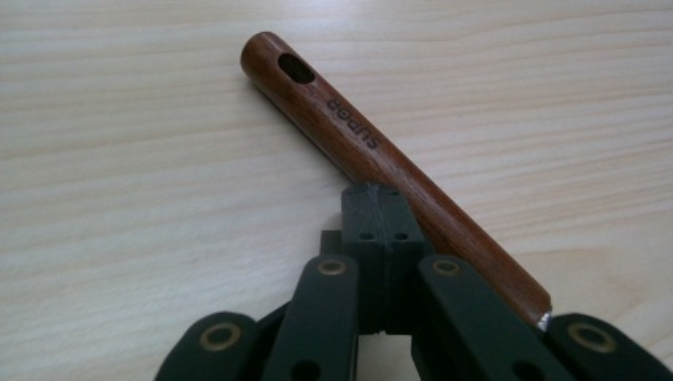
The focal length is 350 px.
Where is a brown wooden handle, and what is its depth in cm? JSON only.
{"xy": [326, 116], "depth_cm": 9.6}
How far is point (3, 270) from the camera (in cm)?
9.5
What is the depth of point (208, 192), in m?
0.11
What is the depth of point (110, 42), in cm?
12.8
